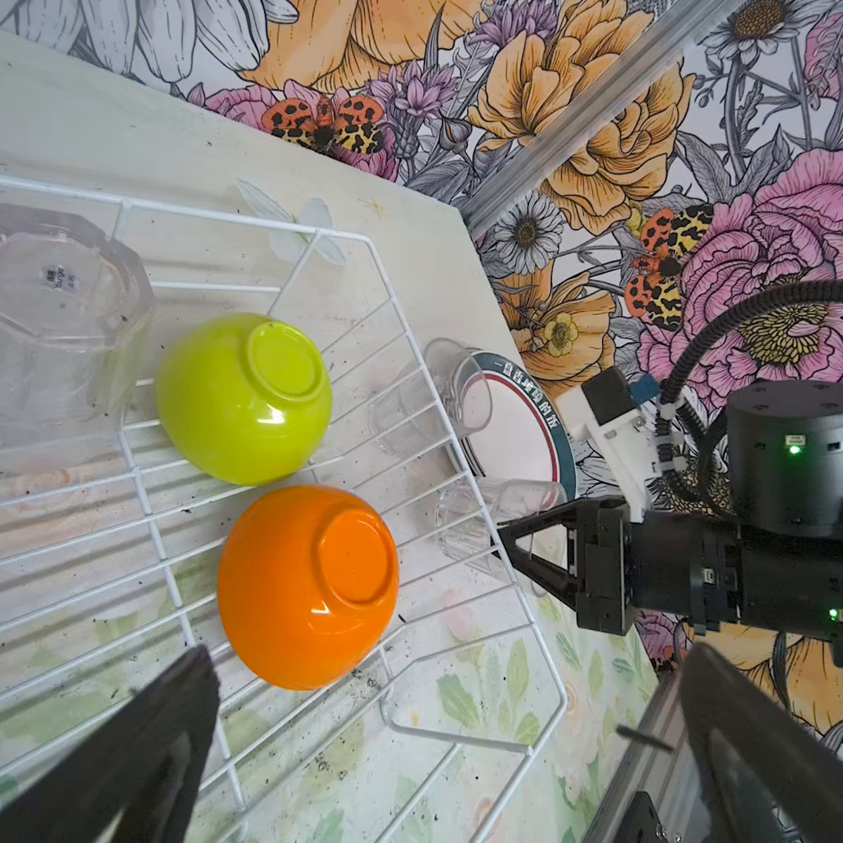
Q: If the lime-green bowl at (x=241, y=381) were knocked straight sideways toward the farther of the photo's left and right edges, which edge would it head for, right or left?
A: Right
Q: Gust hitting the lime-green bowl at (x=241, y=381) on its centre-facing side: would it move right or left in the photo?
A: Left
